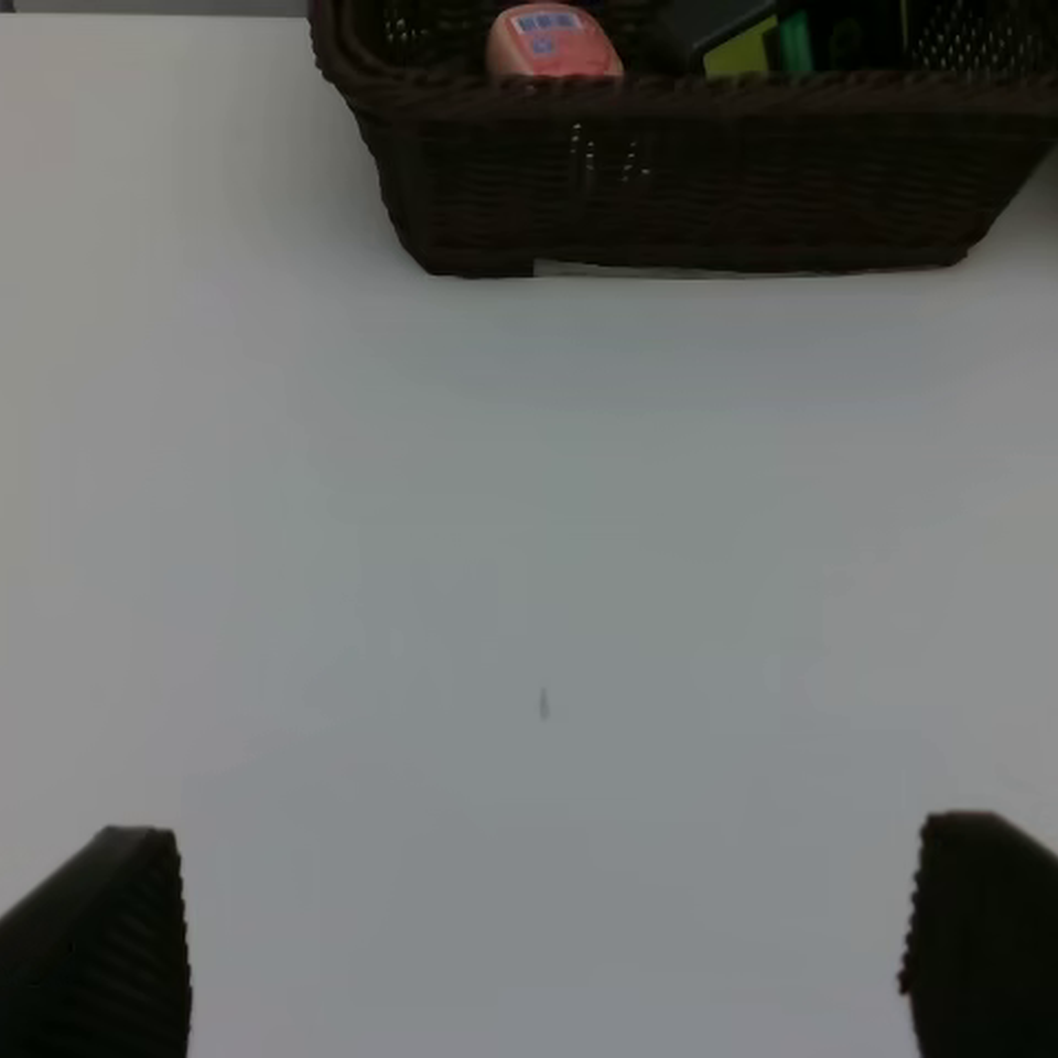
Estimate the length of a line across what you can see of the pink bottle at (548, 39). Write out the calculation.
True size ≈ 5.1 cm
Opposite edges: (488, 39), (609, 39)
Apparent size = 609 - 488 = 121 px
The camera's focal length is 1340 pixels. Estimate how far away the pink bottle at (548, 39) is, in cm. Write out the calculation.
Depth = focal length × true size / apparent size = 1340 × 5.1 / 121 = 56.5 cm
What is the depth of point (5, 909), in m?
0.385
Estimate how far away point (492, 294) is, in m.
0.544
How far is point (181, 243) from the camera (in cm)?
55.1
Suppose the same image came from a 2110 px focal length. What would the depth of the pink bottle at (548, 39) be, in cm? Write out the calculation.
Depth = focal length × true size / apparent size = 2110 × 5.1 / 121 = 88.9 cm
